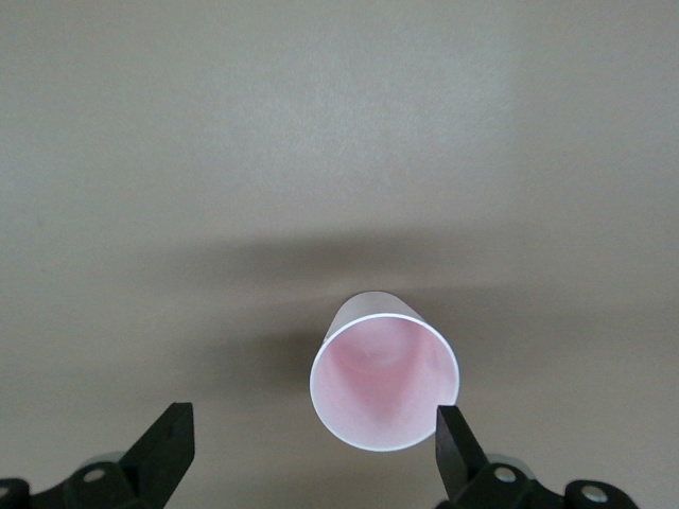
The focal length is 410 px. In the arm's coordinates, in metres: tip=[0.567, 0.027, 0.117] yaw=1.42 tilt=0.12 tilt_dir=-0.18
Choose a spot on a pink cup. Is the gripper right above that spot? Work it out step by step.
Pink cup: pixel (385, 370)
Where the gripper would land: (328, 311)
Gap right in the image: about 0.038 m
Gap up in the image: about -0.040 m
Image right, in the arm's axes = (cos(yaw), sin(yaw)) = (cos(1.42), sin(1.42)) = (0.150, 0.989)
Image up, in the arm's axes = (-sin(yaw), cos(yaw)) = (-0.989, 0.150)
Move = gap right * image right + gap up * image up = 0.038 * (0.150, 0.989) + (-0.040) * (-0.989, 0.150) = (0.045, 0.032) m
New position = tip + move = (0.567, 0.027) + (0.045, 0.032) = (0.612, 0.059) m
Distance to move = sqrt(0.045^2 + 0.032^2) = 0.055 m
Lined up (within 0.02 m)? 0.055 >= 0.02, so no
